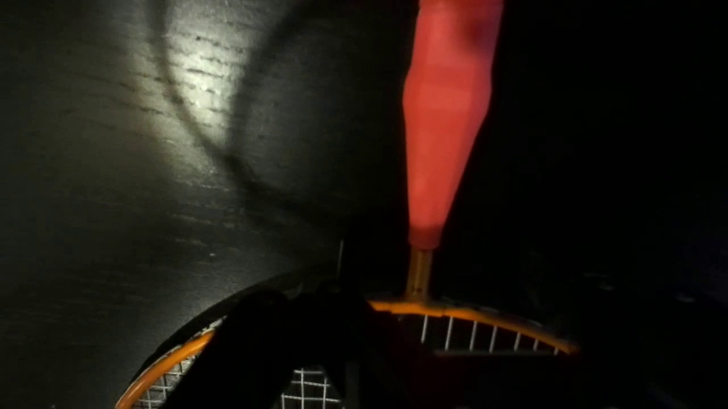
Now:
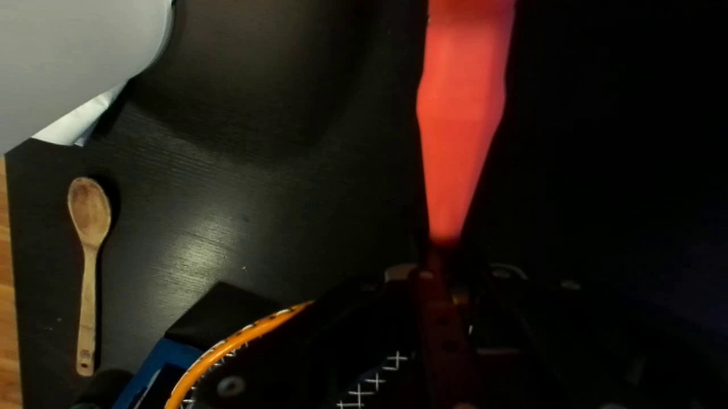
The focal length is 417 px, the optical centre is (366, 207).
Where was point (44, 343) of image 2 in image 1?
out of view
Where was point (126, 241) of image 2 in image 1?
out of view
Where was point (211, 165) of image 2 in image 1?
out of view
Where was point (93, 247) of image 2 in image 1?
out of view
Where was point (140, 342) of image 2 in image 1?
out of view
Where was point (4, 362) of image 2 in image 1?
out of view
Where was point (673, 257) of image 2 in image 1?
out of view
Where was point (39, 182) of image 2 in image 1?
out of view
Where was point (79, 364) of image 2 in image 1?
out of view
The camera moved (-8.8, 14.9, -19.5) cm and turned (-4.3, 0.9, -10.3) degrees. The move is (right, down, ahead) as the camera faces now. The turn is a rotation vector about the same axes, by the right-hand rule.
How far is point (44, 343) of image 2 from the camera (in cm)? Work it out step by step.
In image 1: out of view, so can't triangulate
Depth by eye ~ 55.0 cm
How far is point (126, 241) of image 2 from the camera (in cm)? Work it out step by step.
In image 1: out of view, so can't triangulate
Depth by eye ~ 47.6 cm
